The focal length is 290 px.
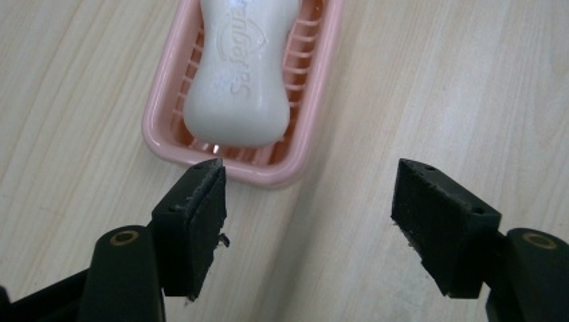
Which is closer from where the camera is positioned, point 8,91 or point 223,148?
point 223,148

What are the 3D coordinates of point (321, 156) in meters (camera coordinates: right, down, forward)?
(0.021, -0.003, 0.170)

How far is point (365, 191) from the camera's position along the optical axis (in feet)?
0.545

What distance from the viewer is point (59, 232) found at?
17.4cm

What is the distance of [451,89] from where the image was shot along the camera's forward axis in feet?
0.560

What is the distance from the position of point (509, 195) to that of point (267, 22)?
159 mm

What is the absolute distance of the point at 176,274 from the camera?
0.070 meters

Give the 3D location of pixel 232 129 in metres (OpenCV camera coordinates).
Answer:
(-0.023, -0.014, 0.130)

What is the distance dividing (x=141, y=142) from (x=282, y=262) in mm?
111

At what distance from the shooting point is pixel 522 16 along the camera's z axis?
0.174 m

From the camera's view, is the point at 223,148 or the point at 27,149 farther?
the point at 27,149

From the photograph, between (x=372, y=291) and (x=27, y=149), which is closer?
(x=372, y=291)

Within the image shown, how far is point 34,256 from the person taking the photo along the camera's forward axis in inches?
6.82

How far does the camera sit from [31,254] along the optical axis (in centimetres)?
17.3

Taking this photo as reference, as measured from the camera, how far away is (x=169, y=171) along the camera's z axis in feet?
0.572

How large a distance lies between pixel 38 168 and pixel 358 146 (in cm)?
19.8

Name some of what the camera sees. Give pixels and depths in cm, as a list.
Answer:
- dish (161, 128): 14.9 cm

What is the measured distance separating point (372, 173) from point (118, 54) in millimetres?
176
